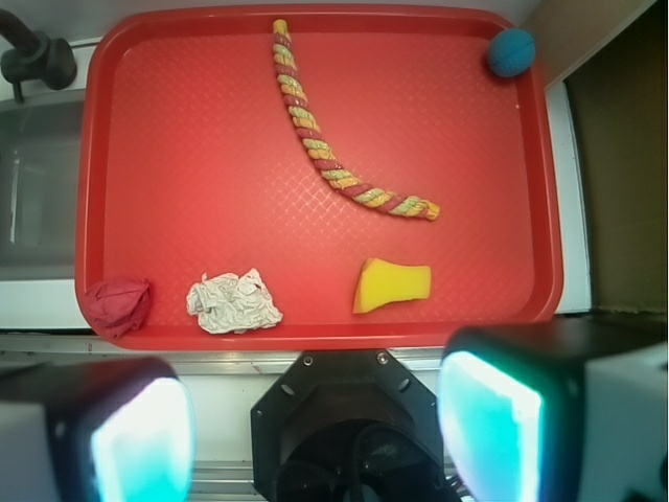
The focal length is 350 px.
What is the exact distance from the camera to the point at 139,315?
10.46 inches

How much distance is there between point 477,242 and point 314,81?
0.20 meters

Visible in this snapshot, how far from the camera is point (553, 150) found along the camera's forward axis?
0.30 m

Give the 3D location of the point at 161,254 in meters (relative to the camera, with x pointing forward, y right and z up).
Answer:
(0.283, -0.130, 0.001)

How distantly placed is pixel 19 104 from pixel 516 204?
467 millimetres

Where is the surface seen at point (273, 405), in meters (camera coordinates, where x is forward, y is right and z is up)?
(0.259, -0.034, -0.113)

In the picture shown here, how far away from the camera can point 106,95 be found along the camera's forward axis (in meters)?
0.29

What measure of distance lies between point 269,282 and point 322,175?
3.87 inches

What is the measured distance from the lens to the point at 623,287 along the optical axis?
269mm

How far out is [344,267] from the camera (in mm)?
284

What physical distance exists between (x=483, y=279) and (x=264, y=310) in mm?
181

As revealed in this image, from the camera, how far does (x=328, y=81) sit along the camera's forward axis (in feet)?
0.98

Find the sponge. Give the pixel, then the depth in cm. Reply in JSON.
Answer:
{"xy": [392, 284], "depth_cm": 25.8}

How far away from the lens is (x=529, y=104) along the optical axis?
0.948 feet

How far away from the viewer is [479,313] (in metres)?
0.28
